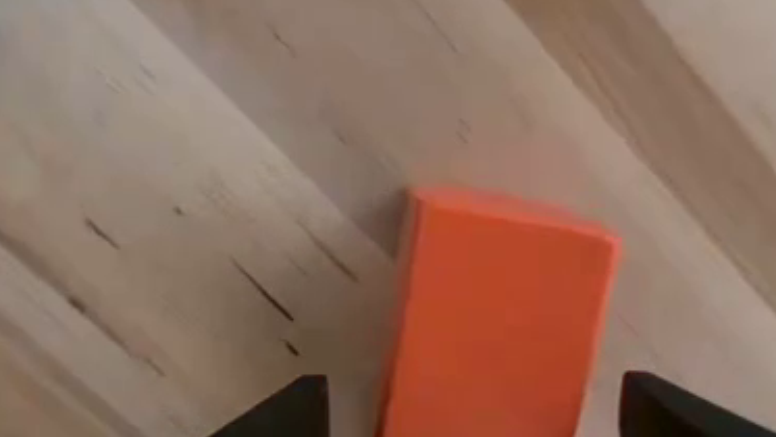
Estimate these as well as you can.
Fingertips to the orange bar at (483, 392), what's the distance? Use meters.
About 0.016 m.
